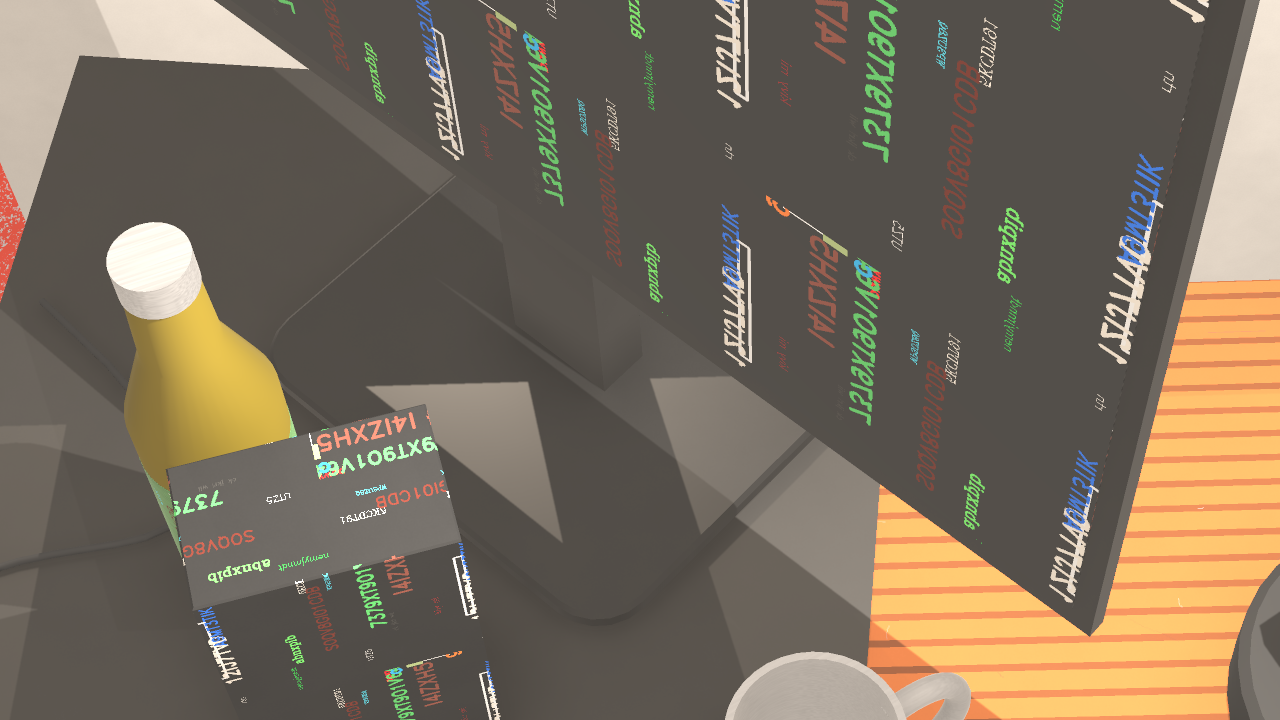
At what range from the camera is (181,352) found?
855 millimetres

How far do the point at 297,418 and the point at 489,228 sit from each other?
0.418 feet

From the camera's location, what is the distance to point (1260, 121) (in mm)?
1400

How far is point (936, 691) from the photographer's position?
2.931ft

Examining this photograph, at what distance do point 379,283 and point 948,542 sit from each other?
286 millimetres

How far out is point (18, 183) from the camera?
1445 millimetres

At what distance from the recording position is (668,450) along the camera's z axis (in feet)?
3.399

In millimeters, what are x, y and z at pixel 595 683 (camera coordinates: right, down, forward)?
(-18, 134, 987)

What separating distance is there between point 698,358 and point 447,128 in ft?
0.565

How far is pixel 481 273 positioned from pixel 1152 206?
48.5cm

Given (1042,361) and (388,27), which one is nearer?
(1042,361)

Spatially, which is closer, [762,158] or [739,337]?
[762,158]

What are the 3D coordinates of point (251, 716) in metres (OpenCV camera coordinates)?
(-0.146, 0.134, 0.898)

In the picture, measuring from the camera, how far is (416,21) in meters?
0.914

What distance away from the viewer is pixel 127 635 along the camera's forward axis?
3.311 feet

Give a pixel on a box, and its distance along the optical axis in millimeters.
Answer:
[334, 576], 831 millimeters

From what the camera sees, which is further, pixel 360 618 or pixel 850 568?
pixel 850 568

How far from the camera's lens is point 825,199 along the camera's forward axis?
2.568 feet
